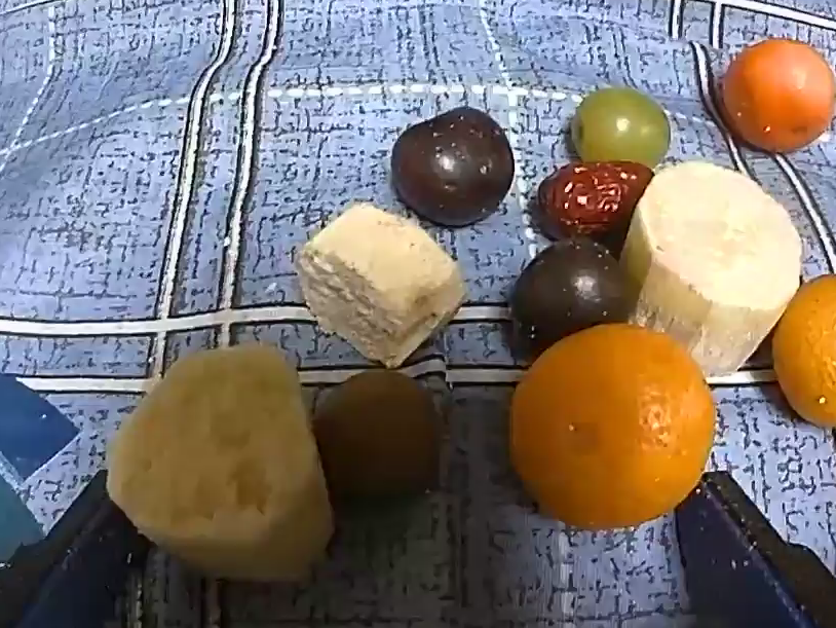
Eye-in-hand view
Does the dark fruit @ (454, 163) measure less than 5 centimetres from side to side? Yes
